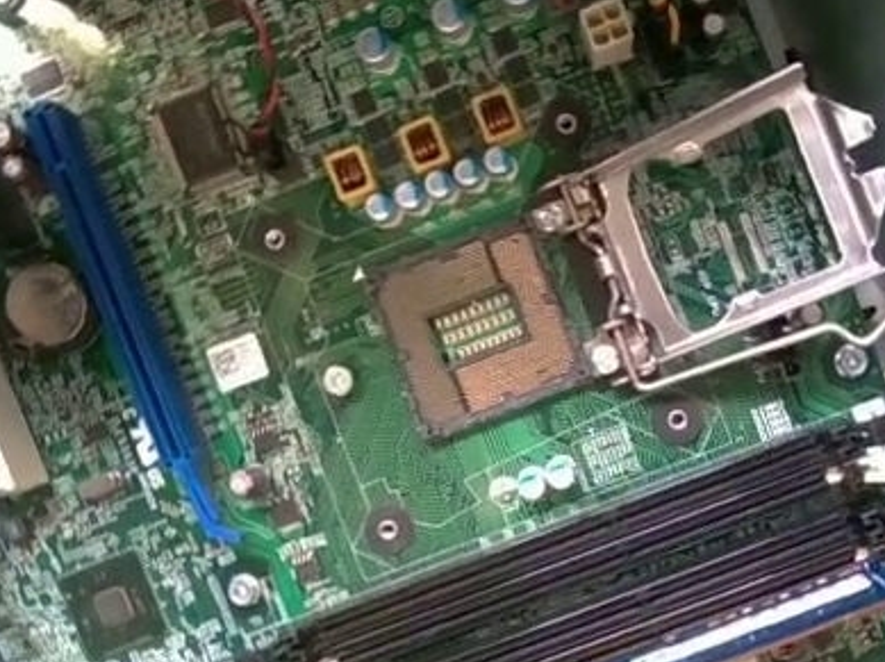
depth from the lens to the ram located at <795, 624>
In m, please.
0.185 meters.

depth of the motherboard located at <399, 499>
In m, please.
0.220 meters.

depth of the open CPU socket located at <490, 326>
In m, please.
0.216 meters.

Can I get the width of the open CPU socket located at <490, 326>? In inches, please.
1.6 inches.

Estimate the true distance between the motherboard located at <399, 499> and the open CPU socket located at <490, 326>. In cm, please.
4.8 centimeters.

